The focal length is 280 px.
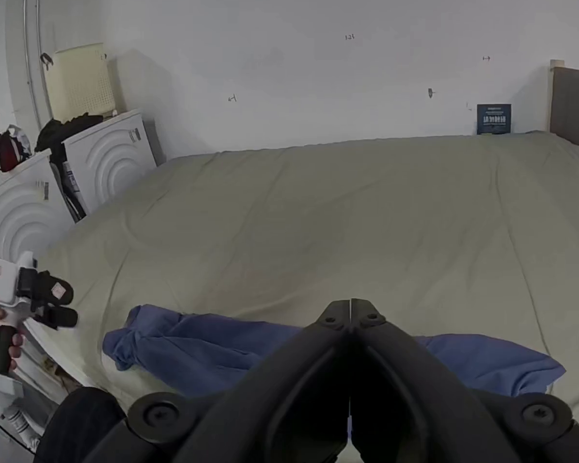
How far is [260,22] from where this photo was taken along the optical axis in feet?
3.406

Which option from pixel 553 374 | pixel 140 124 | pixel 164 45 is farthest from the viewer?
pixel 140 124

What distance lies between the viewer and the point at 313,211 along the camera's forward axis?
0.683m

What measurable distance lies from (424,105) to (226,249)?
3.353 ft

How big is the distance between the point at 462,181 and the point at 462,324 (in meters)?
0.459

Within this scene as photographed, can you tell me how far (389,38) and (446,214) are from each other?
0.867 metres

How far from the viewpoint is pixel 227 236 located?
0.674 metres

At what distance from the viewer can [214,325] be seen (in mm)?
380

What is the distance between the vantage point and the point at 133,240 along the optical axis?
765 millimetres

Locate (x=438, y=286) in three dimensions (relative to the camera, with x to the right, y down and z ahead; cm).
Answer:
(23.6, 9.7, 39.8)

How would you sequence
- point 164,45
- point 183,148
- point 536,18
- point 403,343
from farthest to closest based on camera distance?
point 183,148 > point 164,45 > point 536,18 > point 403,343

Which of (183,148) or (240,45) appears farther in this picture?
(183,148)

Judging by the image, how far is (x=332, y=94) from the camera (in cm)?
113.4

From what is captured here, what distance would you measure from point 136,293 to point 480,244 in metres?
0.717

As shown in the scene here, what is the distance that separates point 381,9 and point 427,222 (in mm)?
957

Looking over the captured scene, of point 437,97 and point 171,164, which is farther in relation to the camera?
point 171,164

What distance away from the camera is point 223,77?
126.0cm

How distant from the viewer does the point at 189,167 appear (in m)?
1.264

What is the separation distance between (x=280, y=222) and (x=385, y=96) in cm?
81.7

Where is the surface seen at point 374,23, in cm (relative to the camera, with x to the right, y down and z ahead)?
(32.2, -87.4, 88.6)

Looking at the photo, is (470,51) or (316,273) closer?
(316,273)

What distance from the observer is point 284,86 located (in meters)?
1.191

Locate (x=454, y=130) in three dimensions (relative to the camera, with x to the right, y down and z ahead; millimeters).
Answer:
(742, -450, 1030)
